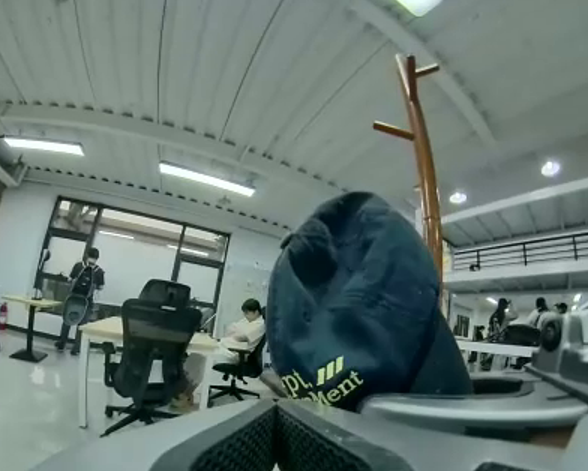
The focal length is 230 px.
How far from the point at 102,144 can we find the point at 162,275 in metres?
2.36

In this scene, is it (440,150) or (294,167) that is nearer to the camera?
(440,150)

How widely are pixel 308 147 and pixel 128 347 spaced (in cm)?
253.8

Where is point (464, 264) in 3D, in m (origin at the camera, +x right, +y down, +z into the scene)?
(1.457, 0.181, 1.722)

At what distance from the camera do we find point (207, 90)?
193.2 cm

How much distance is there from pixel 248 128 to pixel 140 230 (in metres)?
2.83

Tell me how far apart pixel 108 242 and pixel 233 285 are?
8.002ft

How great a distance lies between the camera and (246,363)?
6.676 feet

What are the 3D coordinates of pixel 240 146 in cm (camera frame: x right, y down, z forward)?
(-60.5, -107.3, 264.9)

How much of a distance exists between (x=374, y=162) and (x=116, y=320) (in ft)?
10.32

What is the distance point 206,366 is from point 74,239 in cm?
377.2

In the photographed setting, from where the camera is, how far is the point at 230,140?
2.56 meters

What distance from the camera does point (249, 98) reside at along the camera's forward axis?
2016mm

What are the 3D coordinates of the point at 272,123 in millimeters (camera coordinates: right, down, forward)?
(-204, -1156, 2305)

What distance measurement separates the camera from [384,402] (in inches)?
3.44

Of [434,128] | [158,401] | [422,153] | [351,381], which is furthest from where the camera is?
[434,128]

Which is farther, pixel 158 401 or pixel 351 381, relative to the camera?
pixel 158 401

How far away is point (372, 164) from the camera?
2.70m

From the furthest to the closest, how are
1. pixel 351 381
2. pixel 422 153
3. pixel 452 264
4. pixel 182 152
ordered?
pixel 182 152 > pixel 452 264 > pixel 422 153 > pixel 351 381

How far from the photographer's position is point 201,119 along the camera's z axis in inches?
88.66

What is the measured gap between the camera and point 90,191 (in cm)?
322.1

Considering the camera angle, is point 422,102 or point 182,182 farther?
point 182,182

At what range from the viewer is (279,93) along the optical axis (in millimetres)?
1958
